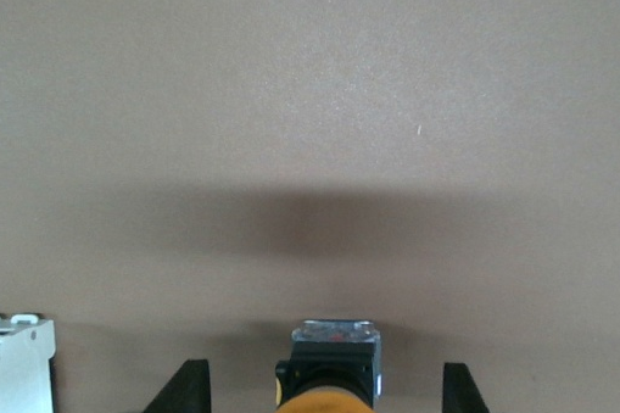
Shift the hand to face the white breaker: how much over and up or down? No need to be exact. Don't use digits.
Left thirteen centimetres; up zero centimetres
